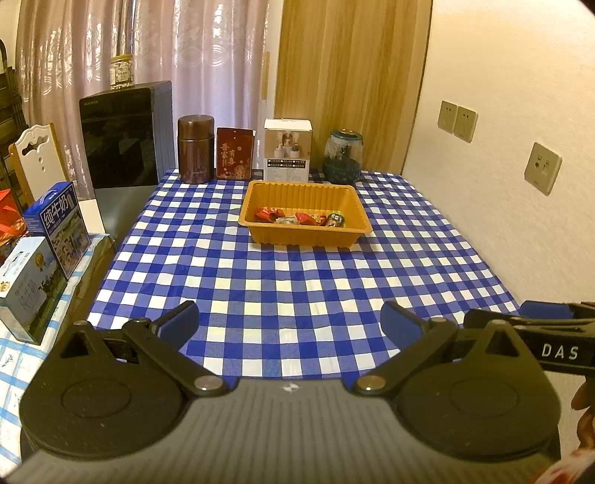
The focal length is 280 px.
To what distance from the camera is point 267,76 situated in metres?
1.066

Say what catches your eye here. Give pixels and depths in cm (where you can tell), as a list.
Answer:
- tablecloth (298,283): 51.0 cm
- light orange tray (260,234): 57.8 cm
- snacks (300,218)

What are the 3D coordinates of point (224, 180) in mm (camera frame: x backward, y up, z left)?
(-837, 168, 204)

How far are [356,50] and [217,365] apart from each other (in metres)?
0.919

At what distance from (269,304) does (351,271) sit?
0.612 ft

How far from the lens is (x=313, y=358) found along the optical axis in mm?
377

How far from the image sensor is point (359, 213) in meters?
0.625

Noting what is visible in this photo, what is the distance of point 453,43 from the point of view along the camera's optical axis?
60.0 centimetres

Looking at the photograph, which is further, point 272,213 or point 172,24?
point 172,24

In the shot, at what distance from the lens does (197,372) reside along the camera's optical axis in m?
0.063

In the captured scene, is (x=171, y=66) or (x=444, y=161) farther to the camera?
(x=171, y=66)

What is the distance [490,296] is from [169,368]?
2.134ft

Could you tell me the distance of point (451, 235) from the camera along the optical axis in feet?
2.255

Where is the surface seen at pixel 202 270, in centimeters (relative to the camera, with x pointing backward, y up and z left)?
(-50.9, -6.8, 16.8)

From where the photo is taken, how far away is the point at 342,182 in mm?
874

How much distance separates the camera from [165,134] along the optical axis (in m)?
1.015

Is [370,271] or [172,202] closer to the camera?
[370,271]

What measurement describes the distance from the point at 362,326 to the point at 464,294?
264 mm
